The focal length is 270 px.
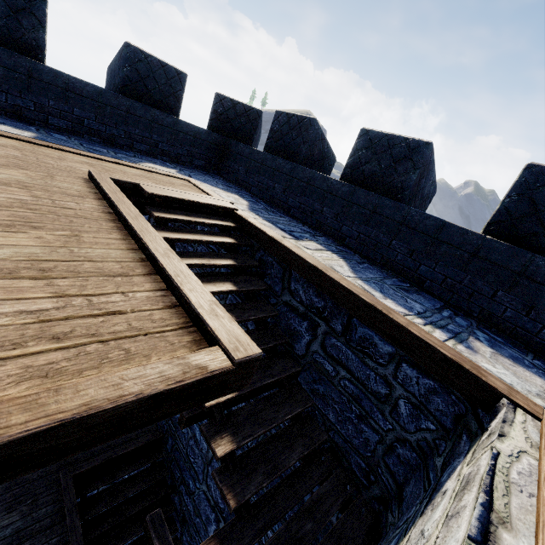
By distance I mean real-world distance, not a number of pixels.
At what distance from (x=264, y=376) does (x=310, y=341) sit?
0.88m

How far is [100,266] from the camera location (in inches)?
67.1

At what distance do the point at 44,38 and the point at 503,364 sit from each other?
27.1ft

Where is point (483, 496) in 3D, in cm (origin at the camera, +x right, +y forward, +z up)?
(90, 117, -96)

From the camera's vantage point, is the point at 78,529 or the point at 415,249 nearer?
the point at 415,249

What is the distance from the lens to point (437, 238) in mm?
3875

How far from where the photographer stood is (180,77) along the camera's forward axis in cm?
633

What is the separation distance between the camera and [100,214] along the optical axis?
2.43m

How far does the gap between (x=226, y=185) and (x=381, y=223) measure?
155 inches

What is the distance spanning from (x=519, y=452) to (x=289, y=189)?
5.23 meters

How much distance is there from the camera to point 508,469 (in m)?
1.36

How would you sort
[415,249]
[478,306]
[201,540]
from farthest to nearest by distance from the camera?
1. [201,540]
2. [415,249]
3. [478,306]

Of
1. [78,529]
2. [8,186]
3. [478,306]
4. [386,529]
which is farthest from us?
[78,529]

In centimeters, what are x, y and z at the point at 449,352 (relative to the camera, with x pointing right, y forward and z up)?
(148, 229, -68)

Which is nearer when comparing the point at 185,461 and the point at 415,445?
the point at 415,445

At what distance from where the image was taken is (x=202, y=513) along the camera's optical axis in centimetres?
577

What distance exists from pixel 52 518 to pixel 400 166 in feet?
28.4

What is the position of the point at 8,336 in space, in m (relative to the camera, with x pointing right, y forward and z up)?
(-1.03, 1.06, -0.25)

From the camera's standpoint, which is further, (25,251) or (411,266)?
(411,266)

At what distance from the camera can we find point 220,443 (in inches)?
96.8

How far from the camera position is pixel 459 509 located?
1.26 metres

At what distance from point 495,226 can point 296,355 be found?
3.18 meters

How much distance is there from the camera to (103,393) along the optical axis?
930 mm
